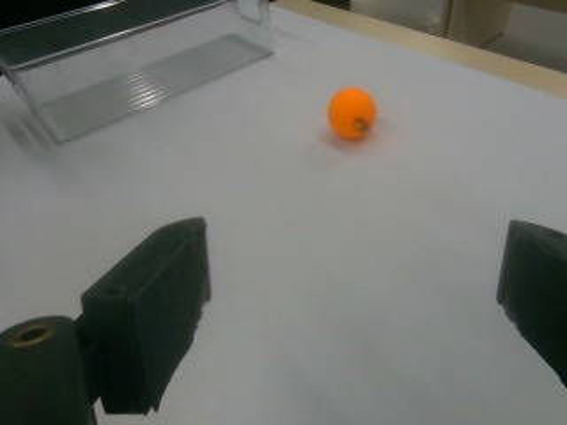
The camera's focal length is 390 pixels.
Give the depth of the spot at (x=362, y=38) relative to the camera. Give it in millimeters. 467 mm
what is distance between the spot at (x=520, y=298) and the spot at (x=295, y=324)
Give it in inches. 5.7 in
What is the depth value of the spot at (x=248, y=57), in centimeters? 43.9 cm
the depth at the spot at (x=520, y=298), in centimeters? 8.7 cm
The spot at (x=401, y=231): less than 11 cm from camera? No
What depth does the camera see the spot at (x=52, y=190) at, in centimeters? 32.2 cm
